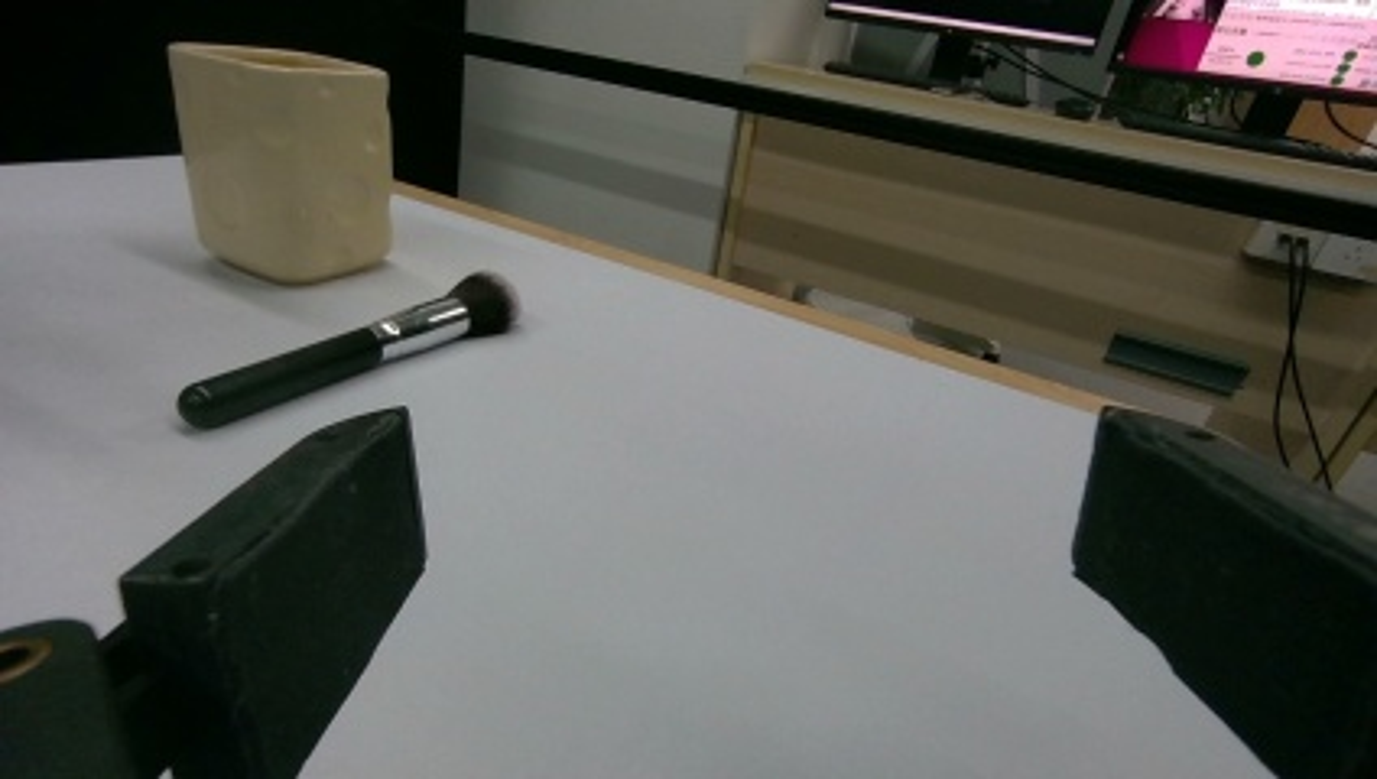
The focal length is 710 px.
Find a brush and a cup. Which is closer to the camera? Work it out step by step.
Brush: pixel (345, 355), depth ≈ 29.6 cm
Cup: pixel (287, 154), depth ≈ 34.3 cm
Compare the depths: 29.6 < 34.3
Answer: brush
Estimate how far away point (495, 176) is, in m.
1.773
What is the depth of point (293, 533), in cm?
6.4
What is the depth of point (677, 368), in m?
0.362
